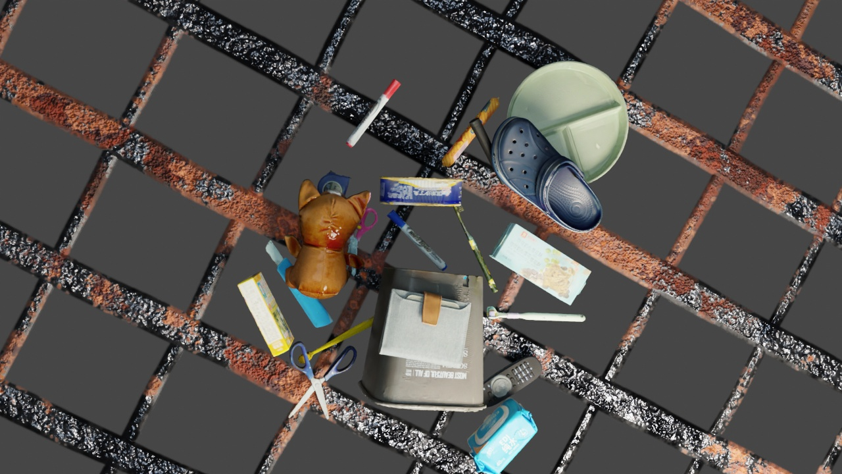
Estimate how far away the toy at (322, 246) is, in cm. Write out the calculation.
Opposite edges: (309, 179), (309, 297)
True span parallel to the image plane ≈ 20.3 cm
Apparent span = 297 − 179 = 118 px
Focal length ≈ 600 px
Distance = focal length × true span / apparent span = 600 × 20.3 / 118 = 103.2 cm
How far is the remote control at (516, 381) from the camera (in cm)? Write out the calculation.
Opposite edges: (484, 398), (540, 362)
True span parallel to the image plane ≈ 12.5 cm
Apparent span = √((540 − 484)² + (398 − 362)²) = 67 px
Distance = focal length × true span / apparent span = 600 × 12.5 / 67 = 111.9 cm
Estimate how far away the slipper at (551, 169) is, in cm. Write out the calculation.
Opposite edges: (495, 131), (596, 227)
True span parallel to the image plane ≈ 24.3 cm
Apparent span = √((596 − 495)² + (227 − 131)²) = 139 px
Distance = focal length × true span / apparent span = 600 × 24.3 / 139 = 104.9 cm
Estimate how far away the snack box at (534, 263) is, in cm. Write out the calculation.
Opposite edges: (500, 239), (582, 290)
True span parallel to the image plane ≈ 17.8 cm
Apparent span = √((582 − 500)² + (290 − 239)²) = 97 px
Distance = focal length × true span / apparent span = 600 × 17.8 / 97 = 110.1 cm
